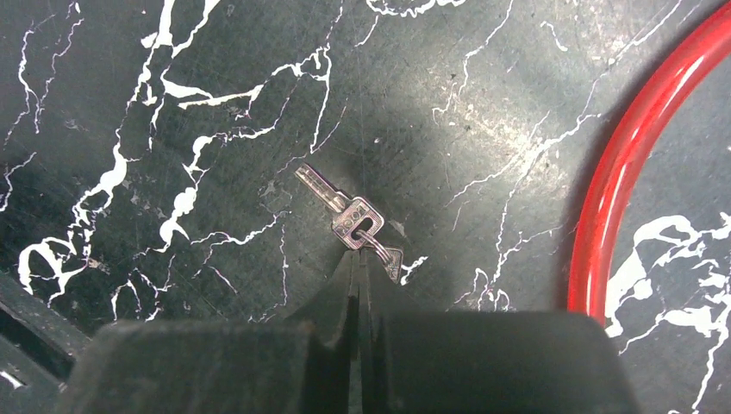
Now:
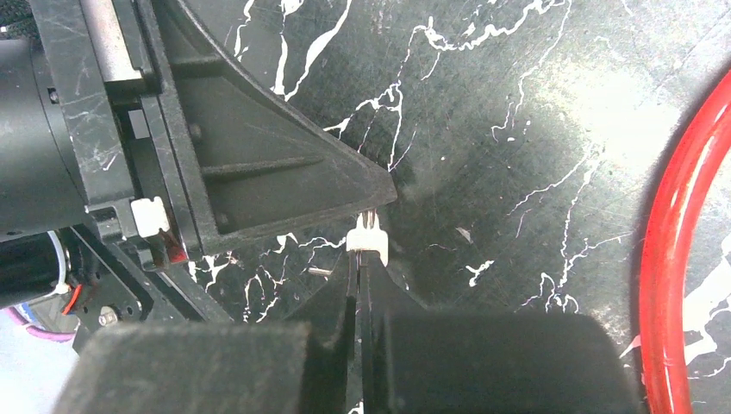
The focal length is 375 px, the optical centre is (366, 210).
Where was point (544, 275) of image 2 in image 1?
[478, 270]
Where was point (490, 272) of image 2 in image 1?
[424, 268]
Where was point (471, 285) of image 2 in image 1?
[403, 283]
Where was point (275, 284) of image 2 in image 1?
[156, 291]
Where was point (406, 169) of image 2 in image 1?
[333, 151]
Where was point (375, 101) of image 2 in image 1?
[297, 66]
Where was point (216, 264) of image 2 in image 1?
[66, 269]
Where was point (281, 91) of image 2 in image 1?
[168, 41]
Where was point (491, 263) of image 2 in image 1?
[425, 259]
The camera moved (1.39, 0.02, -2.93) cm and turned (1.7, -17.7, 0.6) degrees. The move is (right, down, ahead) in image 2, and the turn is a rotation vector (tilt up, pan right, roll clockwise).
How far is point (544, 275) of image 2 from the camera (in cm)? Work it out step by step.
Match in image 1: (478, 270)
Lens distortion: small
Corrected for the turn = (478, 270) rotated by (-1.7, 17.7, -0.6) degrees = (624, 290)
Shift in x = 624 - 544 = 80 px
Pixels from centre = 624 - 366 = 258 px
Depth = (focal length · move right - pixels from centre · move ahead) / shift = (375 · 1.39 - 258 · (-2.93)) / 80 = (521.25 - (-755.94)) / 80 = 1277.19 / 80 = 16.0 cm
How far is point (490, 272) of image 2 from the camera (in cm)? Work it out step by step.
Match in image 1: (424, 268)
Lens distortion: small
Corrected for the turn = (424, 268) rotated by (-1.7, 17.7, -0.6) degrees = (554, 285)
Shift in x = 554 - 490 = 64 px
Pixels from centre = 554 - 366 = 188 px
Depth = (focal length · move right - pixels from centre · move ahead) / shift = (375 · 1.39 - 188 · (-2.93)) / 64 = (521.25 - (-550.84)) / 64 = 1072.09 / 64 = 16.8 cm
